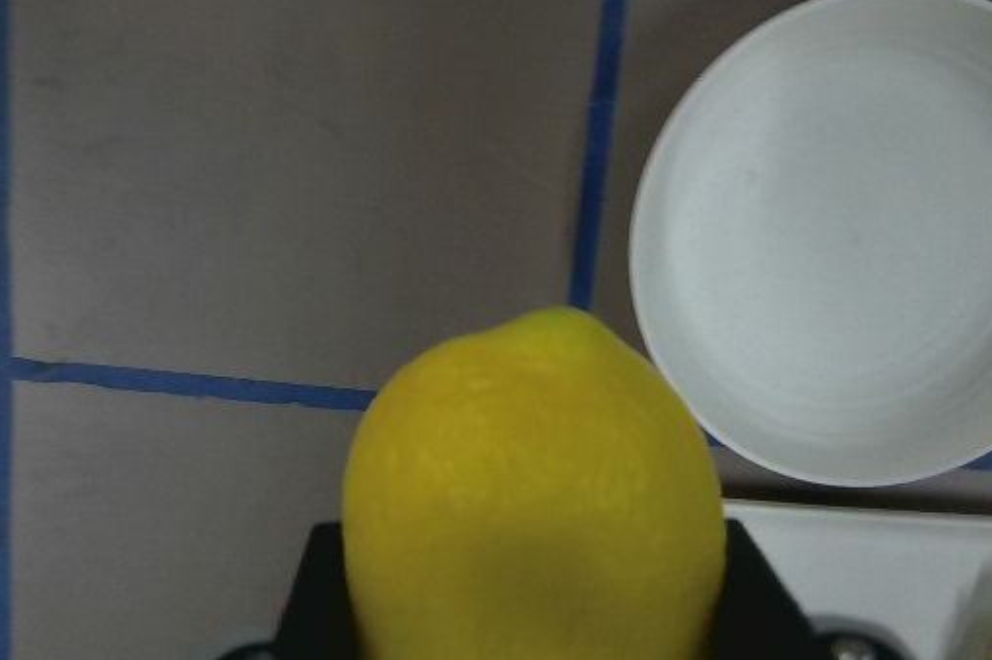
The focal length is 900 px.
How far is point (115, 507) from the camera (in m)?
0.390
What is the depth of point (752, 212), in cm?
37.2
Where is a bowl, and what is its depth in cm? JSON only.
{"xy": [853, 220], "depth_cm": 37.3}
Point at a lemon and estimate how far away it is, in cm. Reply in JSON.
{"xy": [534, 530], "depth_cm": 12.8}
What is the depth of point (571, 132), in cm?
36.5
